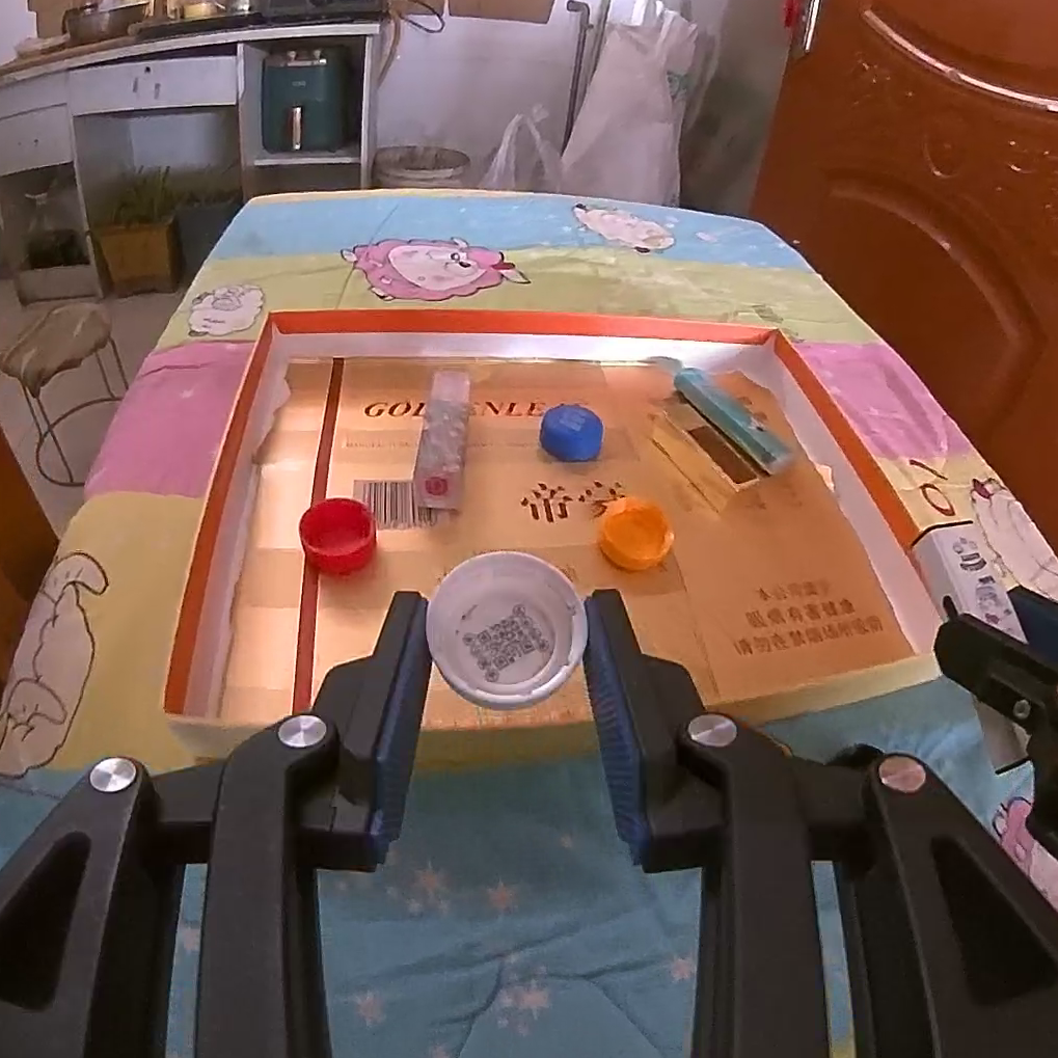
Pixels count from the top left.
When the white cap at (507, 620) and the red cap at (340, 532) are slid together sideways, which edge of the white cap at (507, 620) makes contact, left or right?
Left
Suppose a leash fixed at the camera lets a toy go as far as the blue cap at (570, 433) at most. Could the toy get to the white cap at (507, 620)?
Yes
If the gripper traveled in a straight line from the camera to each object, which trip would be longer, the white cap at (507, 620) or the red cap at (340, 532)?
The red cap
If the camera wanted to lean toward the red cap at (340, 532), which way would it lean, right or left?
Left
